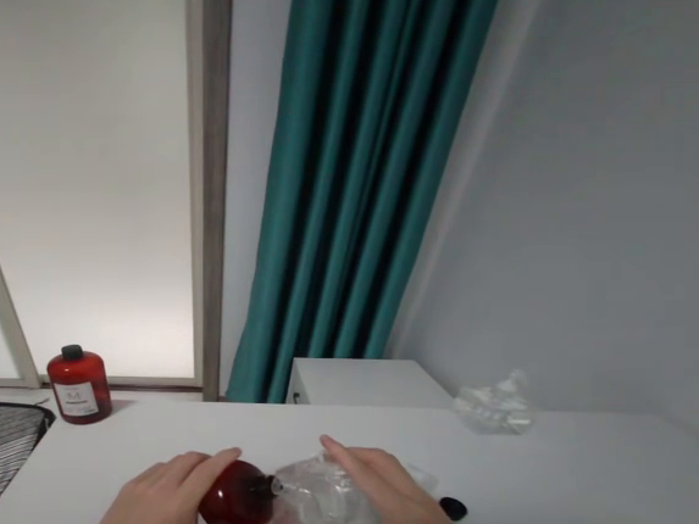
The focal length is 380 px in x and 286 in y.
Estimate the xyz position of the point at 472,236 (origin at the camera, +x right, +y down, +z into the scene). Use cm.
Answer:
(33.4, -8.1, 137.2)

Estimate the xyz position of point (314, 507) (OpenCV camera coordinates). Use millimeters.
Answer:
(-17, 241, 252)

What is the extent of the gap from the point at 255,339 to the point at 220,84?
36.90 inches

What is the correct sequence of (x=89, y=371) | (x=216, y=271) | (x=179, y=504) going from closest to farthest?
(x=179, y=504) < (x=89, y=371) < (x=216, y=271)

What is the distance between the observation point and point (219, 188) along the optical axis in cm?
117.2

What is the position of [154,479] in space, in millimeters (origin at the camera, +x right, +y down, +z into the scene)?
(-146, 231, 242)

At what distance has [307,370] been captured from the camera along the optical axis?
3.920 ft

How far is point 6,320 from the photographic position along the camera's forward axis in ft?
4.01

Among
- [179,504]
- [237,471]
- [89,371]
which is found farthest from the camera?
[89,371]

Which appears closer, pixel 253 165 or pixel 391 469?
pixel 391 469

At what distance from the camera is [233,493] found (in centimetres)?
24.4

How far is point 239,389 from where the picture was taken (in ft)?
4.42

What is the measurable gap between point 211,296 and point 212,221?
0.33 m

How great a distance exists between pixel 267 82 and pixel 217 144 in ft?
0.78

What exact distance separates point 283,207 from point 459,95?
462mm

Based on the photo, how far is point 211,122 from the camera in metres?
1.11

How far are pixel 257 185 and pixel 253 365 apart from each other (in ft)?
2.59

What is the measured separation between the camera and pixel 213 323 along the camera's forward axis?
1.30 m

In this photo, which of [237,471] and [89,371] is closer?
[237,471]

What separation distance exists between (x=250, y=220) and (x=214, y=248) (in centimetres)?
18.3

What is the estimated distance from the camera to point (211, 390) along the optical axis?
4.616ft

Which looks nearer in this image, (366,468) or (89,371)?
(366,468)

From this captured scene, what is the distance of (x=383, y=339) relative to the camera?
1400 millimetres
